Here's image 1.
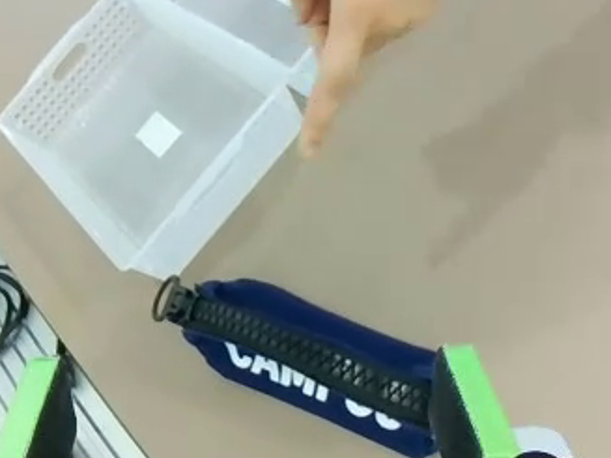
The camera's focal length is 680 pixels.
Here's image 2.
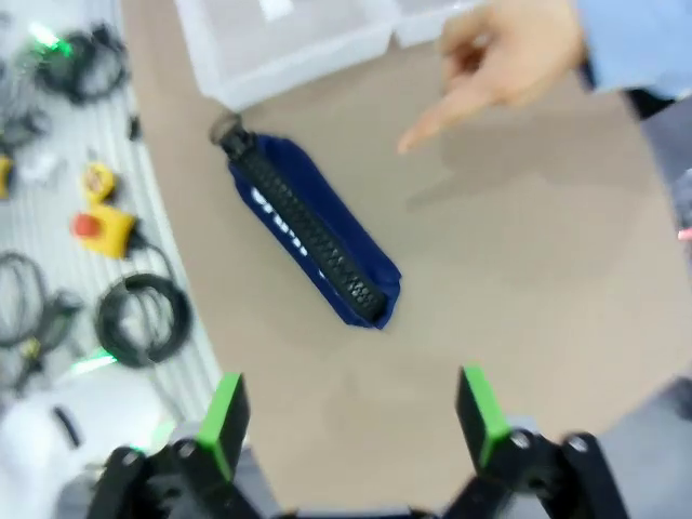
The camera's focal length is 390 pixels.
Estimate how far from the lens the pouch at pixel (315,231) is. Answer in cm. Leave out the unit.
31.7
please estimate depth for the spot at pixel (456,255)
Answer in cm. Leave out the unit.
40.1
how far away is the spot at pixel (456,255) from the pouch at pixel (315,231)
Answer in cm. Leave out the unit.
16.4
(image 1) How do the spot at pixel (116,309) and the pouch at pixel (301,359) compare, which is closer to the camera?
pouch at pixel (301,359)
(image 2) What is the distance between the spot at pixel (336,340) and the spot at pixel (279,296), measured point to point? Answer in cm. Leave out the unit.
7.6
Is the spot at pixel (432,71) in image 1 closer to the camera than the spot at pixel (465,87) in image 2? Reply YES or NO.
NO
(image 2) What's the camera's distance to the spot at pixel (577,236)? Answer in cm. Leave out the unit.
39.2
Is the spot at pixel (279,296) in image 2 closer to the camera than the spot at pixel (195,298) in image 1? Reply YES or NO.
YES
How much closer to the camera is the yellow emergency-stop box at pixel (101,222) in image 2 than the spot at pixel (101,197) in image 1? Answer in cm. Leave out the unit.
17.6
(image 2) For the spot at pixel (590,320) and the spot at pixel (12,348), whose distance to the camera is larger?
spot at pixel (12,348)
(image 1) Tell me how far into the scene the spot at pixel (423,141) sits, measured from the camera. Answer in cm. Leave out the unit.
56.5
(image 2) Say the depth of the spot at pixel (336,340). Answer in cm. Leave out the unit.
40.7
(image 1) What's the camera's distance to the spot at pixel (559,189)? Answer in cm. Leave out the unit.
50.3
